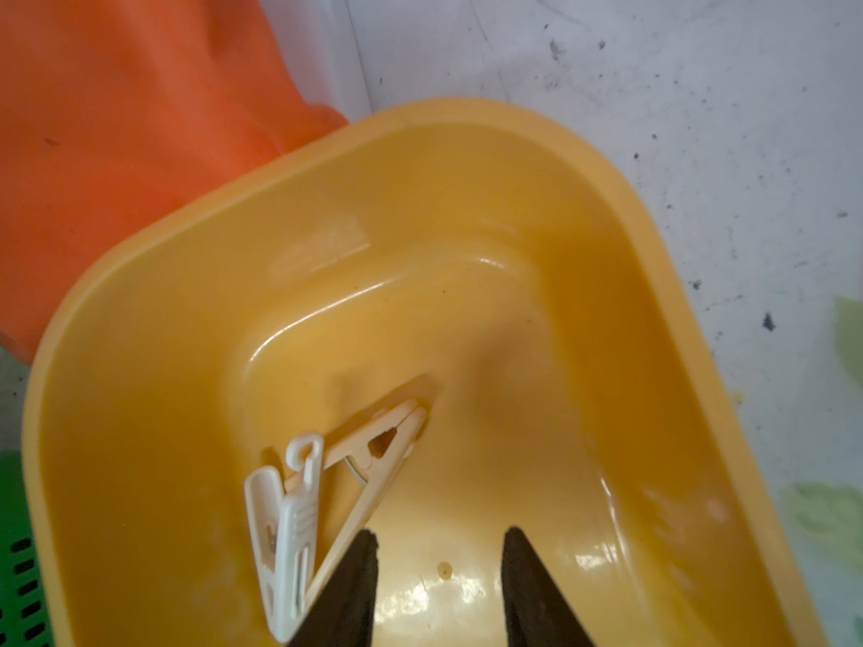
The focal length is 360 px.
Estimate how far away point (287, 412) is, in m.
0.14
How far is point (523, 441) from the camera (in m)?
0.13
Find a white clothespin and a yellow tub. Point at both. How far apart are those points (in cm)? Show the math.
White clothespin: pixel (288, 531), depth ≈ 11.5 cm
Yellow tub: pixel (155, 335), depth ≈ 11.3 cm
Gap in the image plane ≈ 7.1 cm
Depth gap = 11.5 - 11.3 = 0.2 cm
Total distance = √(gap in the image plane² + depth gap²) = √(7.1² + 0.2²) = 7.1 cm
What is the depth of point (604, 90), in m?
0.14
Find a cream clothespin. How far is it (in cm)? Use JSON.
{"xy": [364, 438], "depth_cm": 12.8}
